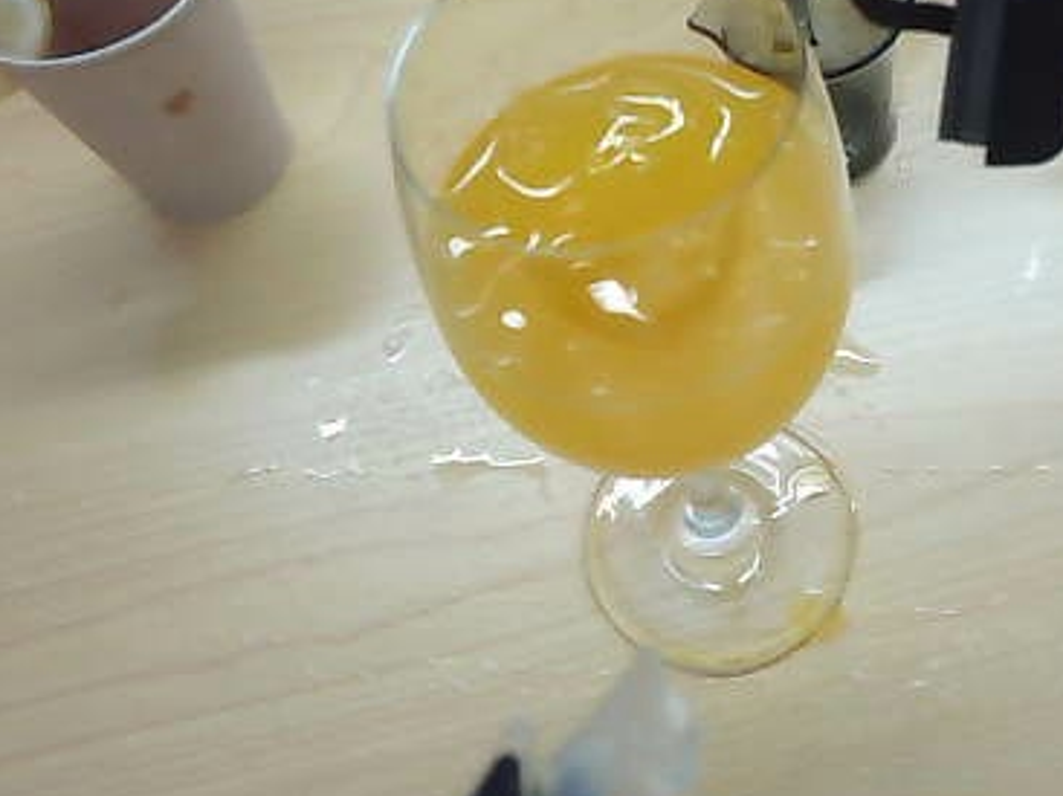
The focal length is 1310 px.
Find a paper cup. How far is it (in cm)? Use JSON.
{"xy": [152, 70], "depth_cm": 37.7}
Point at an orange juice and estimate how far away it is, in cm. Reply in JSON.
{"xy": [632, 259], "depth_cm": 19.7}
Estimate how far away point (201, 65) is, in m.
0.390
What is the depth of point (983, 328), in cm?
39.0
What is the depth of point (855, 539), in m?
0.363
